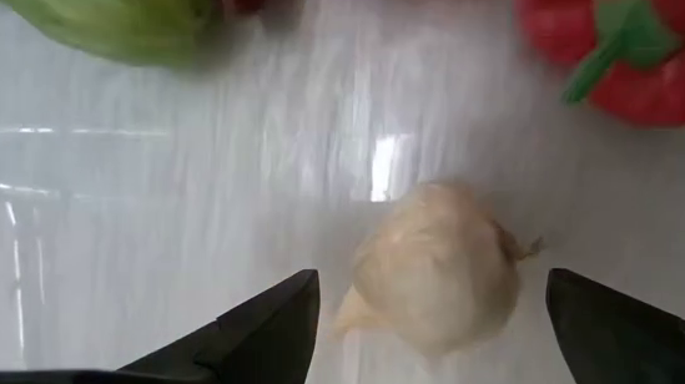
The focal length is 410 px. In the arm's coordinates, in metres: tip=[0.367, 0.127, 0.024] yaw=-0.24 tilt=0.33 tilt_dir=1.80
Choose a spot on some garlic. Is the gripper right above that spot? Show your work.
Garlic: at (432, 262)
Going straight down, the gripper lands at: (433, 289)
Offset right in the image ≈ 0.000 m
Offset up in the image ≈ 0.008 m
Image right, in the arm's axes = (cos(yaw), sin(yaw)) = (cos(-0.24), sin(-0.24)) = (0.971, -0.238)
Image up, in the arm's axes = (-sin(yaw), cos(yaw)) = (0.238, 0.971)
Move = offset right · image right + offset up · image up = 0.000 · (0.971, -0.238) + 0.008 · (0.238, 0.971) = (0.002, 0.008) m
Goal = tip + move = (0.367, 0.127) + (0.002, 0.008) = (0.369, 0.135) m
Distance to move = √(0.002² + 0.008²) = 0.008 m
Lined up (within 0.02 m)? 0.008 < 0.02, so yes
